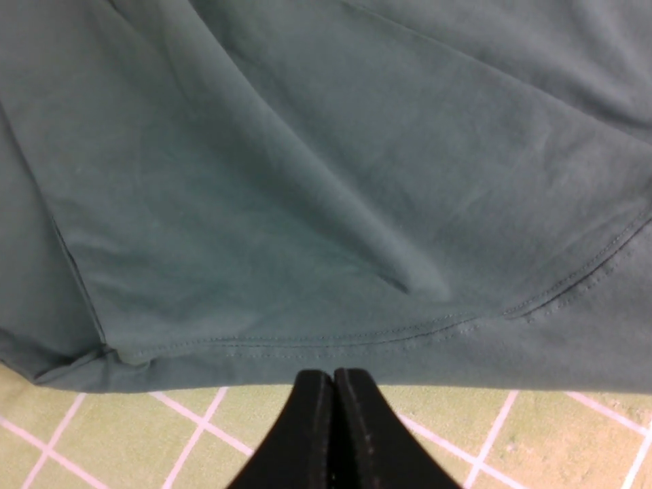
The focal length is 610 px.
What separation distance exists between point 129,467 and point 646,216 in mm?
219

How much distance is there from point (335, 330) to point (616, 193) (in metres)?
0.121

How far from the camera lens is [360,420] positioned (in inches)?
3.62

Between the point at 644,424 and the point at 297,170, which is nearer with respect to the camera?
the point at 644,424

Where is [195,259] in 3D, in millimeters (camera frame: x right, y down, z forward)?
(-53, 6, 250)

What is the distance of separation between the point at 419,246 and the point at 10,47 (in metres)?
0.209

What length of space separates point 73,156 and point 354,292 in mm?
135

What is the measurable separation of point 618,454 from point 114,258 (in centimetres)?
20.5

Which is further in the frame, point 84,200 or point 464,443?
point 84,200

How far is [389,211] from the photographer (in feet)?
0.815

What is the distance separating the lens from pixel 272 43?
271 millimetres

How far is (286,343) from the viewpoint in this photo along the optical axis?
239 mm

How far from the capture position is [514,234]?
24.2cm

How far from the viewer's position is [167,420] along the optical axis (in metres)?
0.235

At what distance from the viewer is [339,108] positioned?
0.261 m

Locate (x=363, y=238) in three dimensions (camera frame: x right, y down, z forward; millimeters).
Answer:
(15, -2, 246)

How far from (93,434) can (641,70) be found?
0.859ft

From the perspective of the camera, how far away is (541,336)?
9.12 inches

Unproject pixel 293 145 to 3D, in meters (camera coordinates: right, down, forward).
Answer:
(-0.014, -0.041, 0.259)

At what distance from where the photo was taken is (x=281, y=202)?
0.830ft
